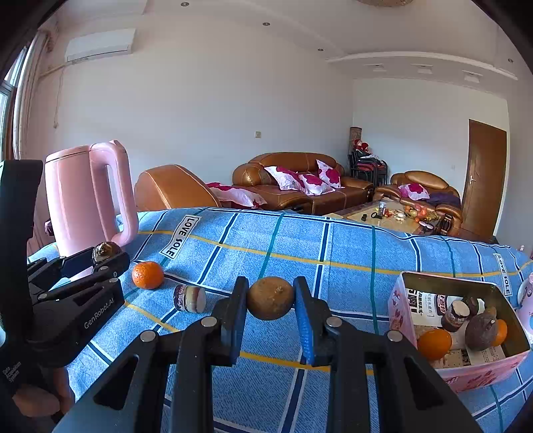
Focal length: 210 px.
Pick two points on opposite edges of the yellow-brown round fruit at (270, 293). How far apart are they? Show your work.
True size ≈ 2.4 cm
Edge pixels: (270, 276), (270, 320)
Apparent size = 320 - 276 = 44 px
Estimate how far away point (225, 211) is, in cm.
37.2
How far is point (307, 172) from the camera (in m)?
2.828
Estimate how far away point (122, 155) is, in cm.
22.3
